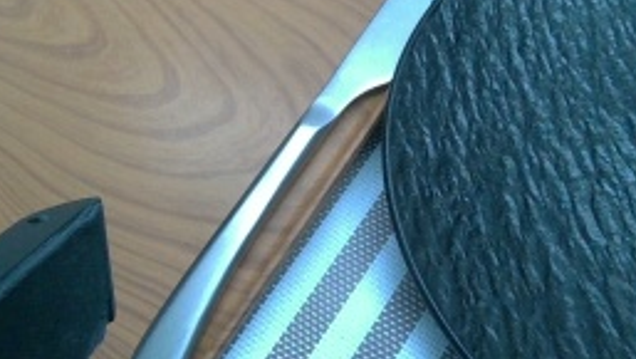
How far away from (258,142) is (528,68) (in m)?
0.10

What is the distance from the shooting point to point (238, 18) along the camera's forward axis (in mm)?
230

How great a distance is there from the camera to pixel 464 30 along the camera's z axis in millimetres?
190

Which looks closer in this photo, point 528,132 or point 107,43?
point 528,132

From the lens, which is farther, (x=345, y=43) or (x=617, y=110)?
(x=345, y=43)

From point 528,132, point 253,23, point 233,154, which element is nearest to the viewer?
point 528,132

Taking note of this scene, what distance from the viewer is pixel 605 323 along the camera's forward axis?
146mm

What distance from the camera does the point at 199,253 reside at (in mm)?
188

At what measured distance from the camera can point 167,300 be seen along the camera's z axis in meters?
0.18

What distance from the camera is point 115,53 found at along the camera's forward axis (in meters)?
0.23

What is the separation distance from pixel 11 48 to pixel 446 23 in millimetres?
189

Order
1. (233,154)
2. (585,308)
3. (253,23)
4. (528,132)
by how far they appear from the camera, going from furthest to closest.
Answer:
(253,23) → (233,154) → (528,132) → (585,308)

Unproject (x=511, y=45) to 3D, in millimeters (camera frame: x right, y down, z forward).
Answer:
(68, -47, 188)

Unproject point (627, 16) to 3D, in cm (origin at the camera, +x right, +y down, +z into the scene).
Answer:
(10.9, -5.8, 18.7)

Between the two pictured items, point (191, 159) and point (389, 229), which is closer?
point (389, 229)

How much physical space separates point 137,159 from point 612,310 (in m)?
0.17

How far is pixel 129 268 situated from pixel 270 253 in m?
0.05

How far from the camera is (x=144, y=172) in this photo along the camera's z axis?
20.5 centimetres

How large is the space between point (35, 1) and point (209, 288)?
170mm

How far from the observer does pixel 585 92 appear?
7.03 inches

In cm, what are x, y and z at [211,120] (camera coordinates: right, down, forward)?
(-4.1, -2.3, 21.0)

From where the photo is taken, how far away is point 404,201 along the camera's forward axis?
0.541 feet

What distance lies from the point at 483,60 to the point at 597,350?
0.10m
